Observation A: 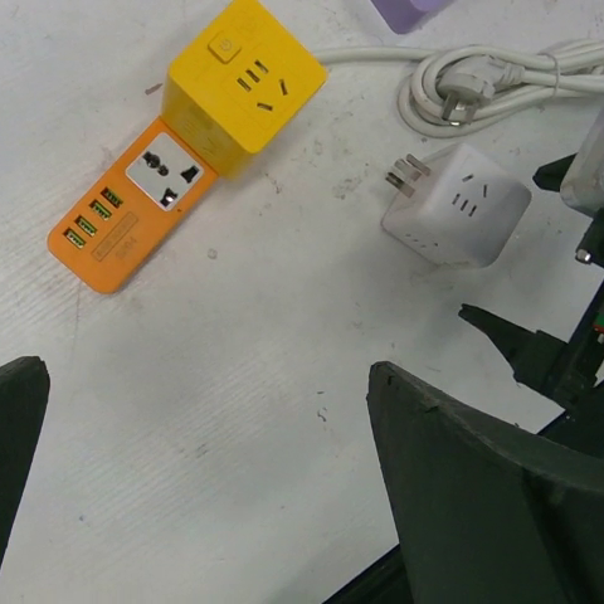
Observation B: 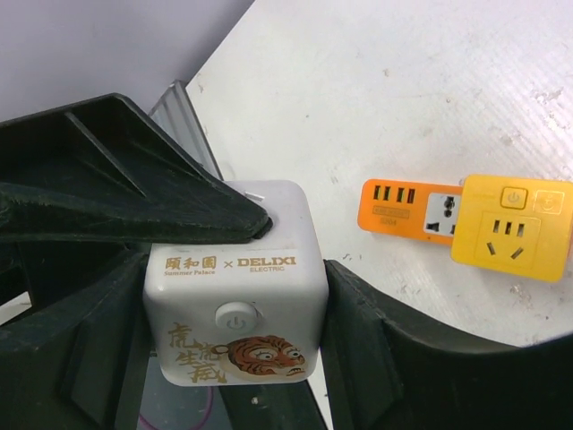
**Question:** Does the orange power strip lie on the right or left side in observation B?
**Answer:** right

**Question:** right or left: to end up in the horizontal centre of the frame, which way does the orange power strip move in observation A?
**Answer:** right

